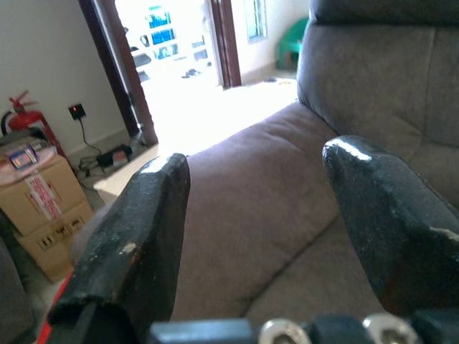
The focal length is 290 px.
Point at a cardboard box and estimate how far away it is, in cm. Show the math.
Location: (34, 201)
Opposite edges: (29, 177), (53, 219)
Size in pixels = sqrt((53 - 29)^2 + (219 - 177)^2) = 48 px
Real size: about 16.6 cm
Distance from the camera = focal length * real size / size in pixels = 290 * 16.6 / 48 = 100.3 cm
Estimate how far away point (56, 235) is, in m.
1.004
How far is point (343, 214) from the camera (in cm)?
9.0
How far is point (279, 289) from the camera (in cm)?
43.5
